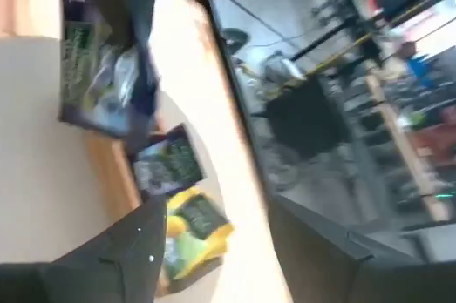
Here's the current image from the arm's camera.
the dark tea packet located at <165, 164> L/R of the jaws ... left
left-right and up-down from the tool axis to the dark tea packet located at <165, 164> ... left 1.7 inches; down 2.2 inches
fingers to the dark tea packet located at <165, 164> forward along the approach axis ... 7.2 inches
